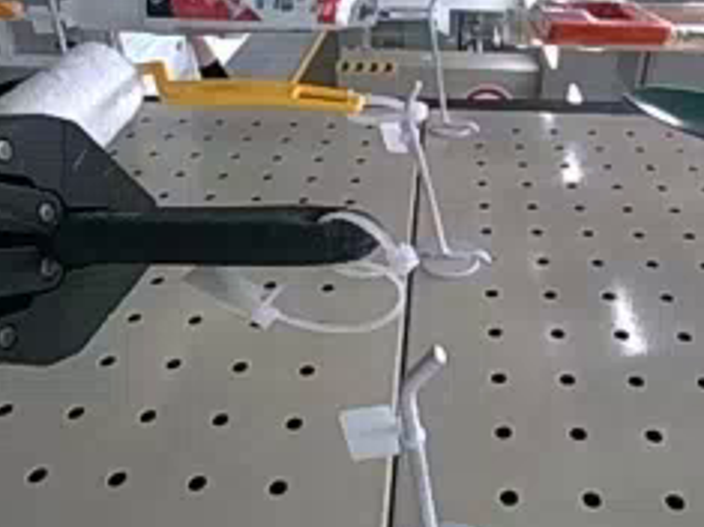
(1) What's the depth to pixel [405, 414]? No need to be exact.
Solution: approximately 6 inches
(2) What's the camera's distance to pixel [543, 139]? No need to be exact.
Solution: approximately 18 inches
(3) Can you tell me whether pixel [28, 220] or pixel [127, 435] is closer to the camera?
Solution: pixel [28, 220]
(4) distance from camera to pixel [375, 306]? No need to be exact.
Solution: approximately 13 inches
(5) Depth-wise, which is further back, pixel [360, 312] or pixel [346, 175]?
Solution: pixel [346, 175]
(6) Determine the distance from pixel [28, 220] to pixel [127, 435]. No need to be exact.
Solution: approximately 6 inches
